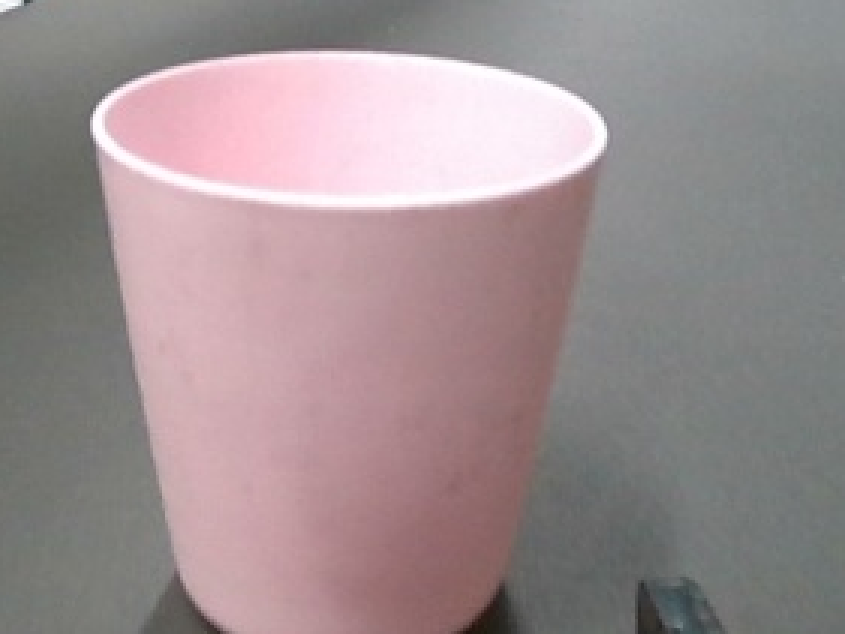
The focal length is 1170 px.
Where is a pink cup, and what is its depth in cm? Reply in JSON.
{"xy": [350, 232], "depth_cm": 14.3}
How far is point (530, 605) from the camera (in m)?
0.20
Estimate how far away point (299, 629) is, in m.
0.18
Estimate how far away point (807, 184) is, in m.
0.40
